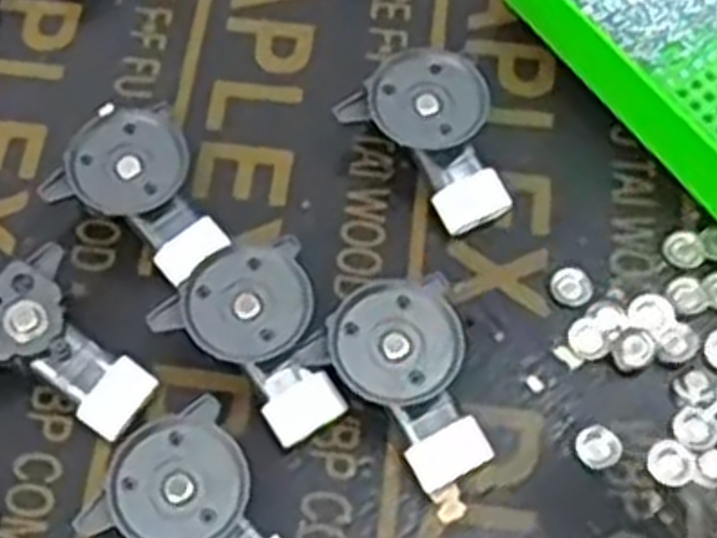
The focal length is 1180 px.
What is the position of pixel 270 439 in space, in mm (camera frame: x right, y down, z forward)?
(-30, 58, 403)

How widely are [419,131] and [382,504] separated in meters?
0.136

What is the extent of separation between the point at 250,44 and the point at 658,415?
8.49 inches

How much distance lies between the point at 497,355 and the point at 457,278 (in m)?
0.034

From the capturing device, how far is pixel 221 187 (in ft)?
1.481

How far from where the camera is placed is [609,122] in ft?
1.520

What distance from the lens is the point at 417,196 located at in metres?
0.445

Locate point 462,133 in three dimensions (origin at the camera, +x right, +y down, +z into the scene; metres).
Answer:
(0.038, -0.050, 0.435)

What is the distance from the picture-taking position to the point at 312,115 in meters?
0.467

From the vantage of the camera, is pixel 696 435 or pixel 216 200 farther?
pixel 216 200

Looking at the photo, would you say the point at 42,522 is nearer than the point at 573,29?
Yes

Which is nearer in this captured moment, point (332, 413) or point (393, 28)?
point (332, 413)

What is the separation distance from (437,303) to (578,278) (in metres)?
0.064

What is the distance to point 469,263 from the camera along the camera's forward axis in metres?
0.438

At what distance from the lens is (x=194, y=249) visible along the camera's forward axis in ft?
1.397

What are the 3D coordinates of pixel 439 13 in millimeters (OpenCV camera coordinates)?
(33, -107, 494)

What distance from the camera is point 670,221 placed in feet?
1.470

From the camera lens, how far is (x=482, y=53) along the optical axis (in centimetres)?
48.4

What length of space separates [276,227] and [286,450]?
8.8 centimetres

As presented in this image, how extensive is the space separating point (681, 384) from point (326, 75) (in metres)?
0.181

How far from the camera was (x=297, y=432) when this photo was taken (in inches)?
15.70
